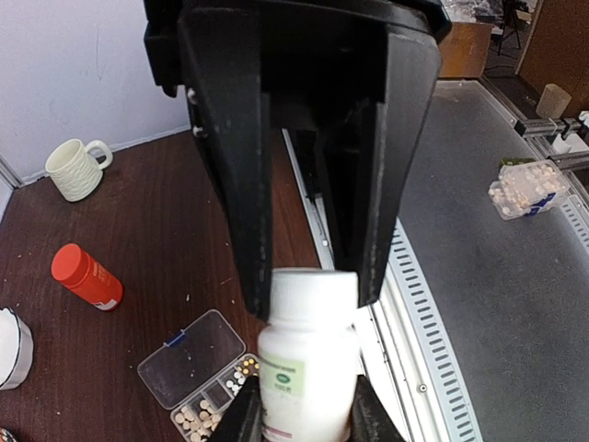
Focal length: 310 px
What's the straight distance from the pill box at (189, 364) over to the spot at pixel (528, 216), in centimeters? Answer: 56.1 centimeters
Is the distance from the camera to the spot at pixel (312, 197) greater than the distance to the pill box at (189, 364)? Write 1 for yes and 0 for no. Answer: 1
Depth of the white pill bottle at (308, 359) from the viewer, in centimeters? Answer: 7.1 centimeters
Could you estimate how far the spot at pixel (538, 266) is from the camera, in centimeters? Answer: 37.9 centimeters
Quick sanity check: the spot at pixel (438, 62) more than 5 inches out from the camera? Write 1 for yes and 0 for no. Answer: 0
